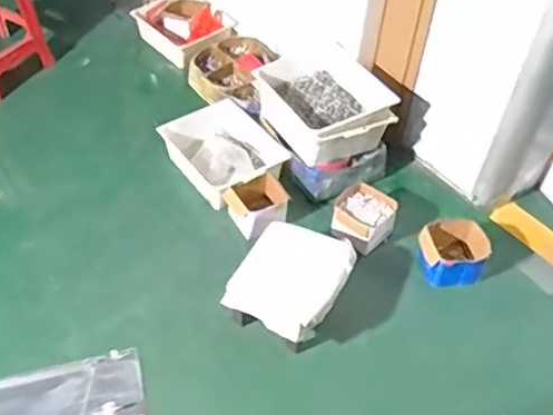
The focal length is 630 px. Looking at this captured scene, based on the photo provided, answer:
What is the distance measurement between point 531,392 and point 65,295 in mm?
1144

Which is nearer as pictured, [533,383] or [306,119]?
[533,383]

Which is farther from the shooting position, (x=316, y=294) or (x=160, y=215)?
(x=160, y=215)

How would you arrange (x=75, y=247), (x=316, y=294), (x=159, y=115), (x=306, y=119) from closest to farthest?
1. (x=316, y=294)
2. (x=75, y=247)
3. (x=306, y=119)
4. (x=159, y=115)

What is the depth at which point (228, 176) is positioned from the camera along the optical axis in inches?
78.74

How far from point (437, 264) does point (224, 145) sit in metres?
0.750

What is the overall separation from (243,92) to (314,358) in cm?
98.9

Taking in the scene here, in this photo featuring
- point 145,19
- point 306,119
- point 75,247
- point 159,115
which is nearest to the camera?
point 75,247

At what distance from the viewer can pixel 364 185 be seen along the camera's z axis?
187.4 centimetres

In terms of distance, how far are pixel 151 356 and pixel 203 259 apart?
31.9 cm

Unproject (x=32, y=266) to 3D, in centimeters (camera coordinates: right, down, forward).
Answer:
(-67.2, 16.3, 166.5)

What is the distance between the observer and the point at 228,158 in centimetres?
203.3

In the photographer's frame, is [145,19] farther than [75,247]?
Yes

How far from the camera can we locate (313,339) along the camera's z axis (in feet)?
5.261

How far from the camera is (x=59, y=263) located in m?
1.689

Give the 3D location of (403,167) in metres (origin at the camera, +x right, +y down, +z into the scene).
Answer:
(0.385, -0.124, 2.079)

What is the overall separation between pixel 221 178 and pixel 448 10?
0.783 meters

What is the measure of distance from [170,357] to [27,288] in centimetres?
45.2

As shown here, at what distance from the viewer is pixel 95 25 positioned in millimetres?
2671

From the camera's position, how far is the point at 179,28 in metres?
2.543

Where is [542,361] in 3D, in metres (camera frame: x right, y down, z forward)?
(0.606, 0.359, 1.598)

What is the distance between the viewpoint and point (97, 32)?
102.62 inches

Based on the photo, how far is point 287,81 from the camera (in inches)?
79.10
